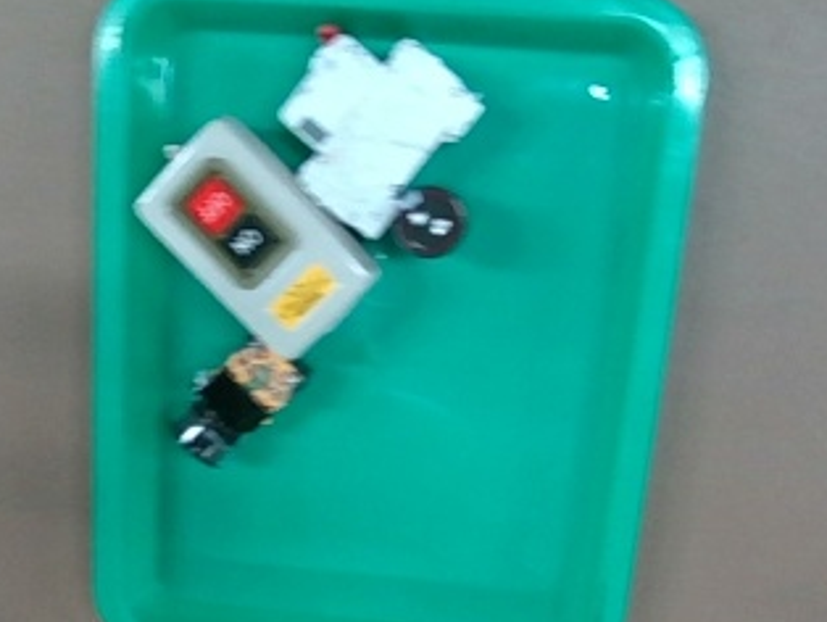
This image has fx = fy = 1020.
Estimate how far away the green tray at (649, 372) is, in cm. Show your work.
Actual size ≈ 26.2 cm
Edges: (93, 318), (667, 350)
Size in the image = sqrt((667 - 93)^2 + (350 - 318)^2) = 575 px
Distance = focal length * actual size / size in the image = 1020 * 26.2 / 575 = 46.5 cm
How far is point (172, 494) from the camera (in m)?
0.530
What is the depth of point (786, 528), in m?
0.496
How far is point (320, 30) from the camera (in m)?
0.448
